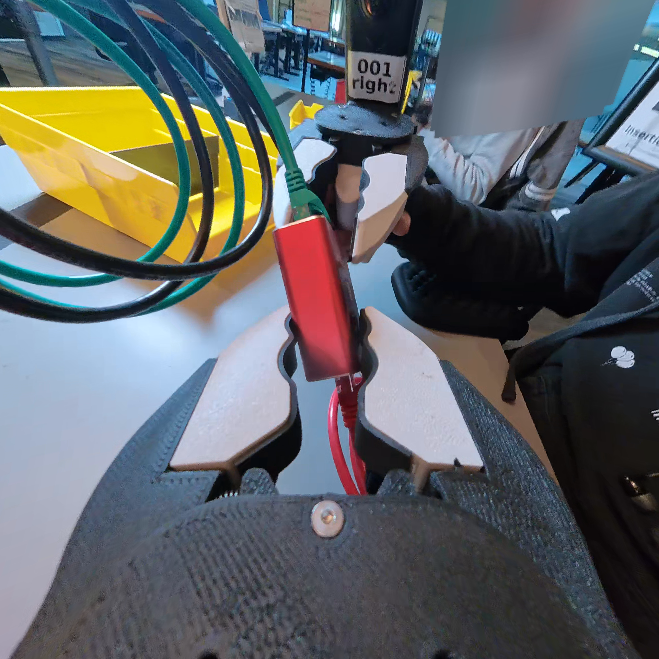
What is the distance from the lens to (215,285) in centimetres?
31.2

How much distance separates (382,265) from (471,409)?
356mm

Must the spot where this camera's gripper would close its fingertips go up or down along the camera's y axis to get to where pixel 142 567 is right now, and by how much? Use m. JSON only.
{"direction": "down", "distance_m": 0.047}

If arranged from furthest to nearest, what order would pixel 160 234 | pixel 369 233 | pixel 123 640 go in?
pixel 160 234 → pixel 369 233 → pixel 123 640

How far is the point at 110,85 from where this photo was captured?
3169mm

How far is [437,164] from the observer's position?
0.850m

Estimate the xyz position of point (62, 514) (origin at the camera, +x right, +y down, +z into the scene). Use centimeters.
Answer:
(-15.4, 10.7, 16.0)

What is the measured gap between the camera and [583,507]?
0.213 metres

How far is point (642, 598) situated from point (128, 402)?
0.374 meters

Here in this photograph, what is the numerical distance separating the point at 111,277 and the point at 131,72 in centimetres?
9.3

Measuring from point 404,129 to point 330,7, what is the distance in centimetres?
244.9

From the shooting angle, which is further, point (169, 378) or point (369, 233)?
point (169, 378)

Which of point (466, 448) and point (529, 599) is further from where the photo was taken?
point (466, 448)

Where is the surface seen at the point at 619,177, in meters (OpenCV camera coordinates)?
(0.634, -0.332, 0.605)

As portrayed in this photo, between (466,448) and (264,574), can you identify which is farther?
(466,448)

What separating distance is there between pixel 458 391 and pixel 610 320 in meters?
0.270

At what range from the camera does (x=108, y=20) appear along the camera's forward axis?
2.255m

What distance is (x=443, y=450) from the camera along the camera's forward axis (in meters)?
0.066

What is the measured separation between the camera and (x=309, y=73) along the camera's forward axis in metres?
2.496

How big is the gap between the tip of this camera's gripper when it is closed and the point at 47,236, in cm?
10.4

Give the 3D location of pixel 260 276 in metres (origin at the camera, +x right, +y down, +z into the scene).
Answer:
(-0.084, -0.065, 0.339)

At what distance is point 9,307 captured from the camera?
82mm

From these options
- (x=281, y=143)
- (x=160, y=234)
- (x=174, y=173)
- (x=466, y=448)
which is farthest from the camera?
(x=174, y=173)

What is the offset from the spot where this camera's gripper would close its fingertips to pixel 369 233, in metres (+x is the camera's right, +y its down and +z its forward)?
(0.022, -0.042, 0.002)

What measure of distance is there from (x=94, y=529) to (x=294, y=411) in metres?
0.044

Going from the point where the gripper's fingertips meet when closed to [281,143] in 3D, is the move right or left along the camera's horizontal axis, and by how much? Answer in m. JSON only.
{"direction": "left", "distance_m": 0.020}

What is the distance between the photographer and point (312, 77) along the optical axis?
2.427 meters
